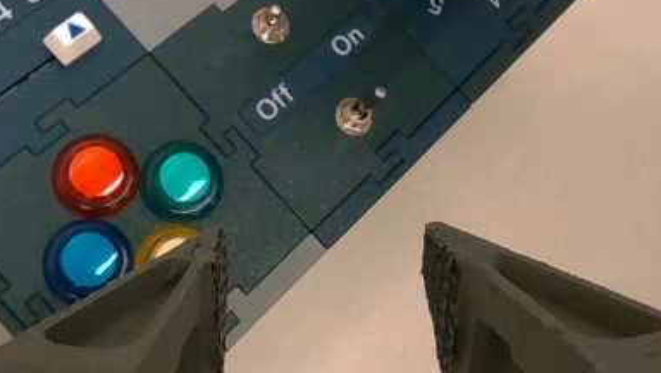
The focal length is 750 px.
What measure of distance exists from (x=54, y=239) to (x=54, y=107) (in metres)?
0.05

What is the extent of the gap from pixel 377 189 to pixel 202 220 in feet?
0.25

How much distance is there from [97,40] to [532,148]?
0.27m

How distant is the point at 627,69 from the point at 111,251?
0.36m

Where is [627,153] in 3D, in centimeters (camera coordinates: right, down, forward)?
(18.2, -2.1, 47.3)

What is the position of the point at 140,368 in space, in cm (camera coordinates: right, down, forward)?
(-2.1, 2.0, 8.2)

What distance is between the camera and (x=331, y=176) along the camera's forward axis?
313 mm

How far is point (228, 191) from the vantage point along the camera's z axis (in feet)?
0.97

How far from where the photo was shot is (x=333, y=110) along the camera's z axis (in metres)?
0.32

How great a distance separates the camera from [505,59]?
354 mm

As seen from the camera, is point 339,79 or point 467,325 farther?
point 339,79

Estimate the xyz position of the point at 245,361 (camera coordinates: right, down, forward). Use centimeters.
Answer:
(-4.3, 8.6, 37.2)

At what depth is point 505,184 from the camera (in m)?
0.44

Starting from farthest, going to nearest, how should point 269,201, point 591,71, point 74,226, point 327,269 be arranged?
point 591,71
point 327,269
point 269,201
point 74,226

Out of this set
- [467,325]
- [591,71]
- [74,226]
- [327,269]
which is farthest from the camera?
[591,71]

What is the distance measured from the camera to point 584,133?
467 mm

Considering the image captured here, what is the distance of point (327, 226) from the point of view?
0.31m

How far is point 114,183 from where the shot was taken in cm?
27.5

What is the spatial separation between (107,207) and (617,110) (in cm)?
33.6

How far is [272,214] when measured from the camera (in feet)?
0.99

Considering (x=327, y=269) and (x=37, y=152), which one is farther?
(x=327, y=269)

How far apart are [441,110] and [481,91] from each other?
0.077 feet

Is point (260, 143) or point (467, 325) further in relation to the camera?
point (260, 143)
